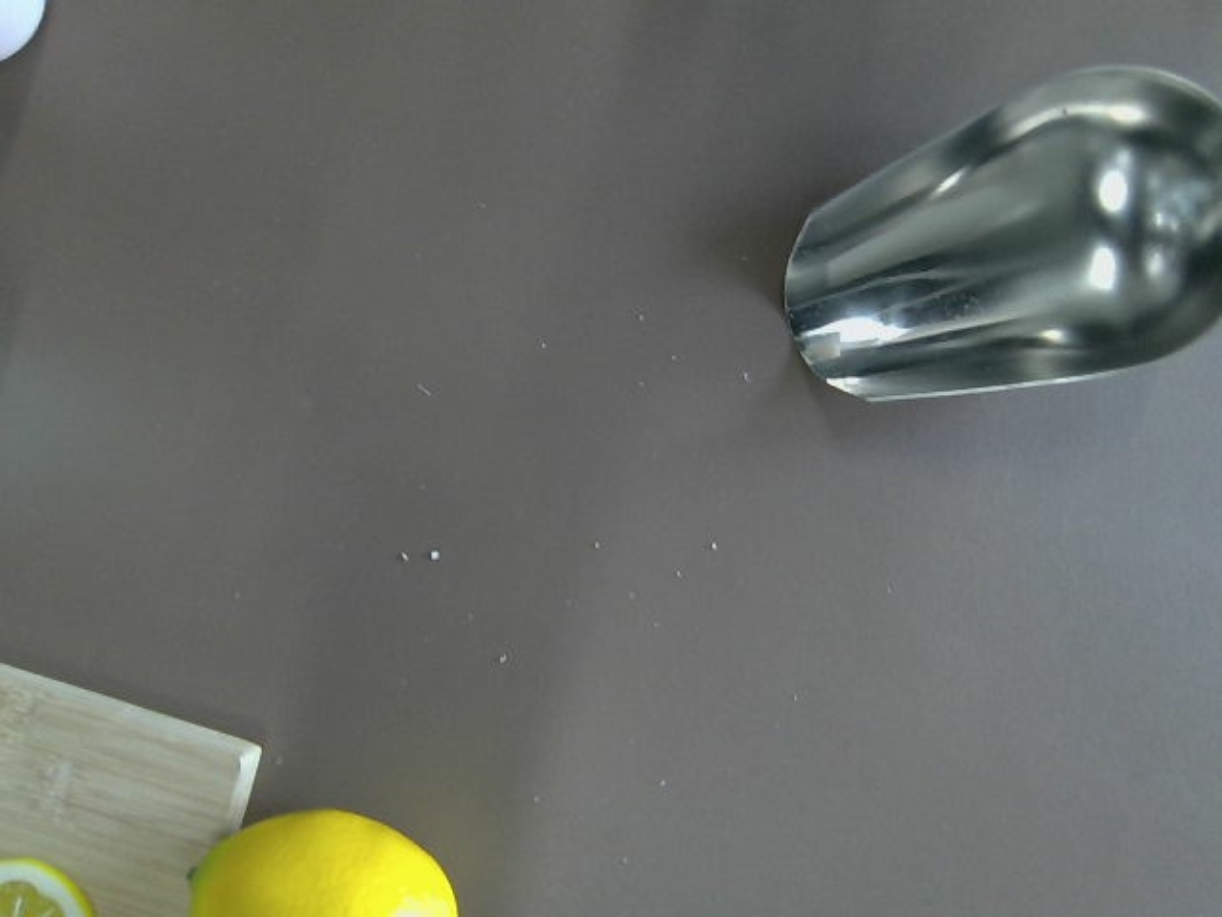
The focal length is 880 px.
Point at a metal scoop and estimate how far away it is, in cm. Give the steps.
Position in the image: (1014, 239)
Endpoints: (991, 110), (1023, 387)
Size in pixels = √((1023 − 991)² + (387 − 110)²) = 279 px
Physical size ≈ 9.4 cm
Distance from the camera = focal length × physical size / size in pixels = 880 × 9.4 / 279 = 29.6 cm
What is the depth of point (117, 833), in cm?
32.0
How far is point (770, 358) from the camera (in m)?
0.330
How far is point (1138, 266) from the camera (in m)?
0.295
